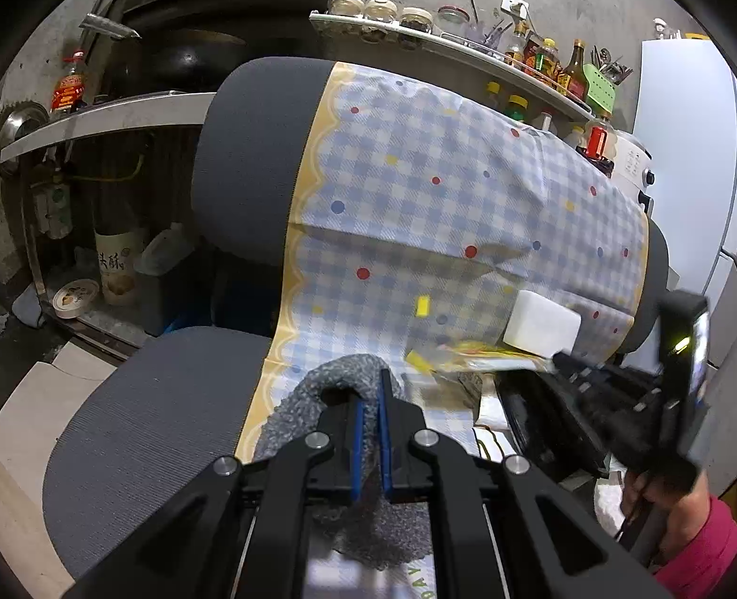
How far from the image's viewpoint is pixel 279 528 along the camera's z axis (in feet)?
0.144

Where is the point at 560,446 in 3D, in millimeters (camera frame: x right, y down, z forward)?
(201, 150, 227)

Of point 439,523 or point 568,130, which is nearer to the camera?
point 439,523

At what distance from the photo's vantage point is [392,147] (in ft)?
0.982

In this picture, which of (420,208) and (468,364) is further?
(420,208)

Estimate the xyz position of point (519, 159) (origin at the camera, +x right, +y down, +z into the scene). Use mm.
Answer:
(189, -178, 301)

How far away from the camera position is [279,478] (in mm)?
59

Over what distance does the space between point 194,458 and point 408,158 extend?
0.360 m

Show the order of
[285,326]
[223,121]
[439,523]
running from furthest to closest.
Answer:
1. [285,326]
2. [223,121]
3. [439,523]

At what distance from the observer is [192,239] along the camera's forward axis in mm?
726

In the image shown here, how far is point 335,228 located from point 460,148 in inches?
7.01

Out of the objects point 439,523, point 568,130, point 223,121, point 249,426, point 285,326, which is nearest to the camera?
point 439,523

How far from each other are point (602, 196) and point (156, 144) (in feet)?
3.686

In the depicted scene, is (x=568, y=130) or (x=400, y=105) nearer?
(x=400, y=105)

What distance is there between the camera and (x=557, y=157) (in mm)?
303

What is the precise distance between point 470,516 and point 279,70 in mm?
414

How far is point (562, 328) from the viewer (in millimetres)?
313

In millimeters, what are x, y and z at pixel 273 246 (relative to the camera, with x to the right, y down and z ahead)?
(-111, -62, 325)

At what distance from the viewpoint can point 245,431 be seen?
8.42 inches

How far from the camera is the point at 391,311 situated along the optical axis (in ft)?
1.202

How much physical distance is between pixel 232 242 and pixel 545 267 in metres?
0.390

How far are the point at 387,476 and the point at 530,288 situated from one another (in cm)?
34.3

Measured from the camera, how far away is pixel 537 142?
1.014 ft
